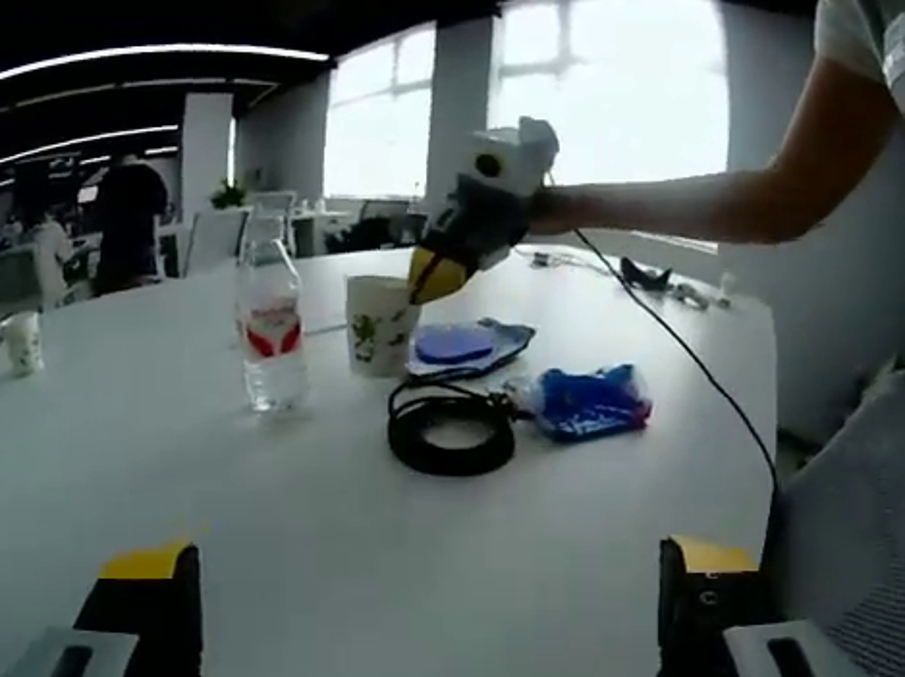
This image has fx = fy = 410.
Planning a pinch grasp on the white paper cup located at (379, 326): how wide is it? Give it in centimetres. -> I'd say 5 cm.
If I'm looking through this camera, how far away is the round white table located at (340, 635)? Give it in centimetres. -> Somewhere near 17 cm.
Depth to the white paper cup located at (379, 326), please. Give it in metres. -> It's roughly 0.33 m from the lens.
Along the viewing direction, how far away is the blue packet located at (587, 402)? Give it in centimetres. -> About 39 cm.
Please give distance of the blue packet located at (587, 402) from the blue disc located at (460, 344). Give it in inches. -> They're about 7 in apart.
